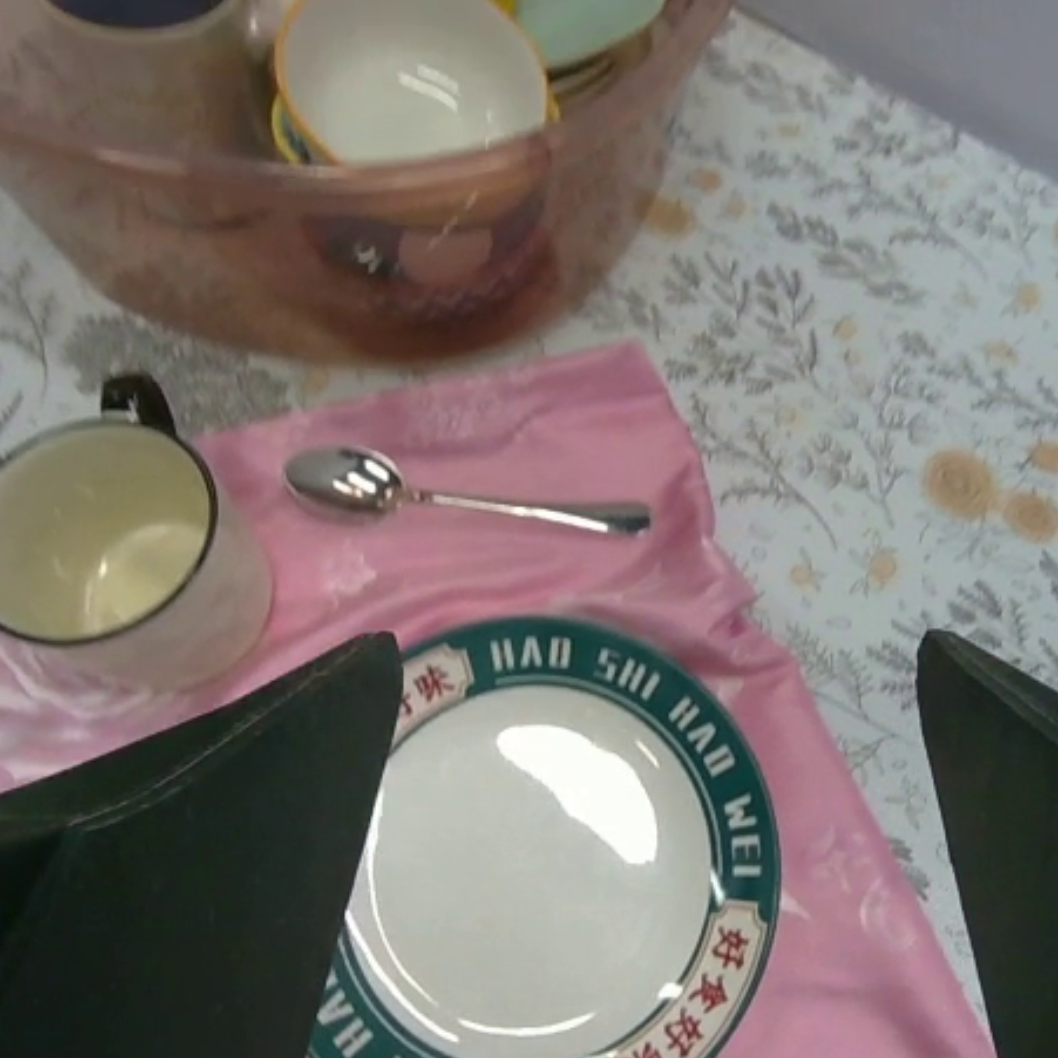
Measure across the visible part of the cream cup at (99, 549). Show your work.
Actual size ≈ 11.1 cm
Opposite edges: (29, 442), (189, 688)
Size in the image = √((189 - 29)² + (688 - 442)²) = 293 px
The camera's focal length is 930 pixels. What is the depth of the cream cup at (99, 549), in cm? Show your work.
Distance from the camera = focal length × actual size / size in the image = 930 × 11.1 / 293 = 35.2 cm
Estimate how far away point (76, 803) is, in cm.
7.9
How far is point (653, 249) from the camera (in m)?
0.516
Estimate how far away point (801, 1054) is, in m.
0.357
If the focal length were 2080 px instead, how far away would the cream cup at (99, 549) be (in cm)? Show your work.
Distance from the camera = focal length × actual size / size in the image = 2080 × 11.1 / 293 = 78.8 cm
